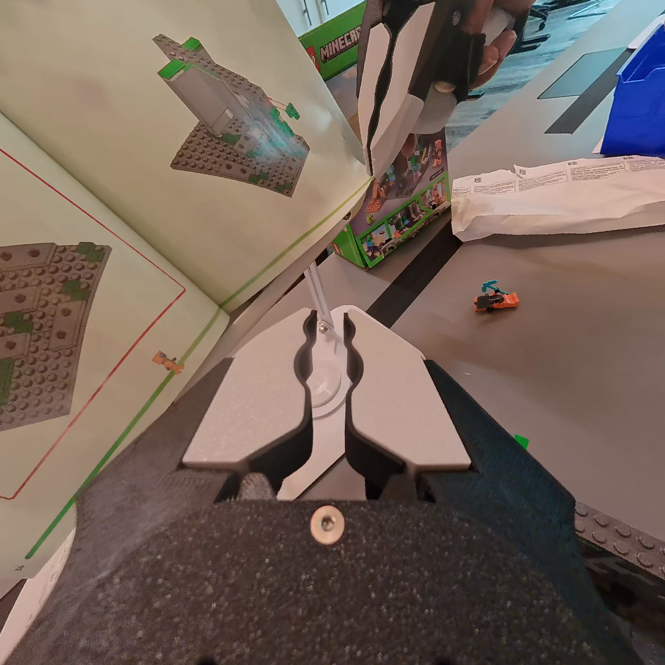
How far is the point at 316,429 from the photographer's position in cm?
30.3

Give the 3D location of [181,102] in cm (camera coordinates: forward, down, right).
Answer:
(16.8, -13.9, -9.1)

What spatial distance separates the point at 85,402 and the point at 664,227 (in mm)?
556

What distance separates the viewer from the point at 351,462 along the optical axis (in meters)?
0.076

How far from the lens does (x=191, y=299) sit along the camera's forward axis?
0.167 metres

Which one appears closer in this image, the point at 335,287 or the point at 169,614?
the point at 169,614

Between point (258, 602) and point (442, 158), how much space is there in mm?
510

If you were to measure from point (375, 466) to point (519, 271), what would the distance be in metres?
0.373

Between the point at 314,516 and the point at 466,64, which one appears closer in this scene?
the point at 314,516

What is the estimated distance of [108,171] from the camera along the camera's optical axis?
15.2 cm

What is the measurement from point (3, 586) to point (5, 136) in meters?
0.471

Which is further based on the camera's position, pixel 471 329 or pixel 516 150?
pixel 516 150

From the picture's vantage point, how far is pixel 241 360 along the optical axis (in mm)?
93

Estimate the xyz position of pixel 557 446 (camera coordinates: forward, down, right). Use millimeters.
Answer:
(230, 94, 185)

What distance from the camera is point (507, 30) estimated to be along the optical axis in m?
0.197

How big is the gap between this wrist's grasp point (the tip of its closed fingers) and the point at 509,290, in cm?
29.1

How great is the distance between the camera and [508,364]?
0.283 m

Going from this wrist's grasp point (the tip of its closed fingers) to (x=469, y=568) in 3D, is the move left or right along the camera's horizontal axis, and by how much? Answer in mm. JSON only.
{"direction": "right", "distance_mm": 23}

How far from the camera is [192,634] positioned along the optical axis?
3.8cm

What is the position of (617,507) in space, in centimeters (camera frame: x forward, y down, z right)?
(19.8, 12.4, 20.2)

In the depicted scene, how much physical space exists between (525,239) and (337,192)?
299 mm

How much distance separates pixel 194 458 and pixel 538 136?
75.4 centimetres

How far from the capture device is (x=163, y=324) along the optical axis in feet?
0.512

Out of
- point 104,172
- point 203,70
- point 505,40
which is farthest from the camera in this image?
point 505,40

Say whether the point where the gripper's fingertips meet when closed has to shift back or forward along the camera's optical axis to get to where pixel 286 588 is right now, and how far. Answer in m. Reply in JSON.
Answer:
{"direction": "back", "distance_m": 0.102}

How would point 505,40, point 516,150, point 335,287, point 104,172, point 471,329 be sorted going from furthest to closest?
point 516,150 > point 335,287 > point 471,329 > point 505,40 > point 104,172

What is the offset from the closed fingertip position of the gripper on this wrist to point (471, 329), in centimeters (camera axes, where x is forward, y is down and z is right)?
(17.7, 0.6, 16.1)
